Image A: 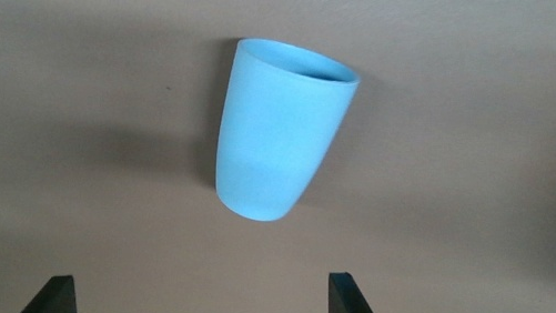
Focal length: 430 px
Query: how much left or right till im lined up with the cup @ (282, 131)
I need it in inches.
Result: right 1.6
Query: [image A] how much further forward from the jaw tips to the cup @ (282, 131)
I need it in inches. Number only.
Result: 3.3
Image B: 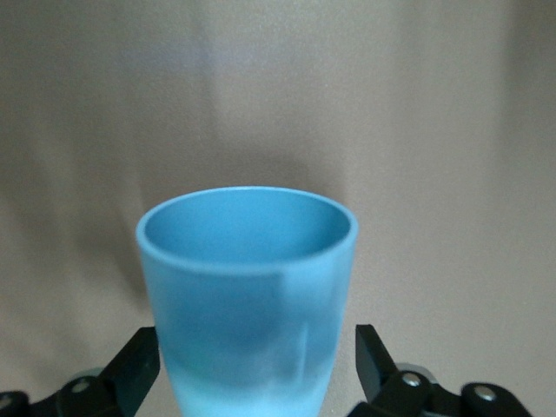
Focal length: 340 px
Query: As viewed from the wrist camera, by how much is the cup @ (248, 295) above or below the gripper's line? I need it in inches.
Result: up 1.6
